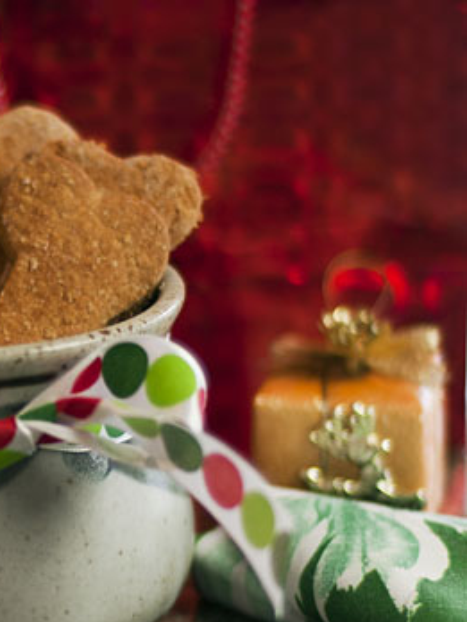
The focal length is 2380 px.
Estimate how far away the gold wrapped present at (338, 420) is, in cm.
56.8
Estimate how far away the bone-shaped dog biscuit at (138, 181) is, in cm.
50.8
